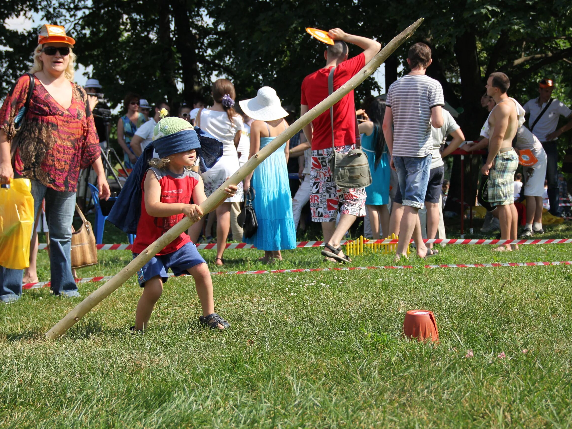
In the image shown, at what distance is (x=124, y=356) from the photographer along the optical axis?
3386 millimetres

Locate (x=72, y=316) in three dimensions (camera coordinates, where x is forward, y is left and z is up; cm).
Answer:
(387, 127, -60)

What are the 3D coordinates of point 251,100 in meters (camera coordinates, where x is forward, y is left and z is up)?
(7.03, 0.38, 1.24)

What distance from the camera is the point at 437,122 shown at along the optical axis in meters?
6.31

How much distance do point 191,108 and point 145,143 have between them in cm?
227

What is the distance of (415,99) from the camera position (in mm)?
6497

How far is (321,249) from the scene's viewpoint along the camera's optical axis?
8180mm

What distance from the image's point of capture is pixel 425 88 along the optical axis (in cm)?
646

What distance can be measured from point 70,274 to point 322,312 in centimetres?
251

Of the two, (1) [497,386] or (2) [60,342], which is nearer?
(1) [497,386]

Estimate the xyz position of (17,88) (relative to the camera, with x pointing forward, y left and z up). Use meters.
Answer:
(5.05, 2.08, 0.98)

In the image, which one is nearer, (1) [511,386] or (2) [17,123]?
(1) [511,386]

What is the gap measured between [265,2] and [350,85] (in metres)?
9.29

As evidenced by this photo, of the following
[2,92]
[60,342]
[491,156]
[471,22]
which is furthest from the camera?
[2,92]

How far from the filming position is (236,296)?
4.92 m

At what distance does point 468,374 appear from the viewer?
280cm

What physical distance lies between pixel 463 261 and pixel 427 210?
1219 millimetres

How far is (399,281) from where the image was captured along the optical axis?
5.07 meters

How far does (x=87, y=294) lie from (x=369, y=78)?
1014 cm

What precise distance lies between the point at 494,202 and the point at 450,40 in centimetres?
400

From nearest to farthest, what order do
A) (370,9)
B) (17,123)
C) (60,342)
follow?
(60,342) → (17,123) → (370,9)

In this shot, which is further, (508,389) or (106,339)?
(106,339)

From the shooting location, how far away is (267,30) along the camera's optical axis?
11463 millimetres
